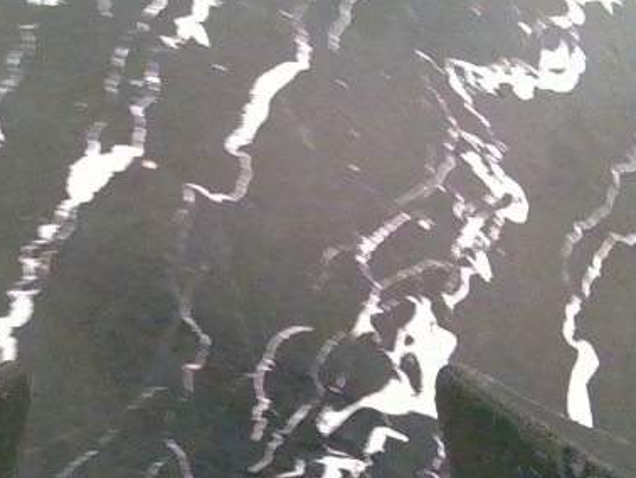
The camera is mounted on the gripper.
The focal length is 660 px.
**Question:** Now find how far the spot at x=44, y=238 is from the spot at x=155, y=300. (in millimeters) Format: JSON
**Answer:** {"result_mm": 40}

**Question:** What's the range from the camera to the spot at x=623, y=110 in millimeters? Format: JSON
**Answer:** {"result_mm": 292}

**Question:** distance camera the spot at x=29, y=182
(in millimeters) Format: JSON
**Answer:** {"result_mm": 206}

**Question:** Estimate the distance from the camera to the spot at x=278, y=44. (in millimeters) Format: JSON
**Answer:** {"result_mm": 258}

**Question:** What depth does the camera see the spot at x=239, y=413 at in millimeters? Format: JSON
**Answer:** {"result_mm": 194}

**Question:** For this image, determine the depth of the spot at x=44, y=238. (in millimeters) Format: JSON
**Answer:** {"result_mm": 200}

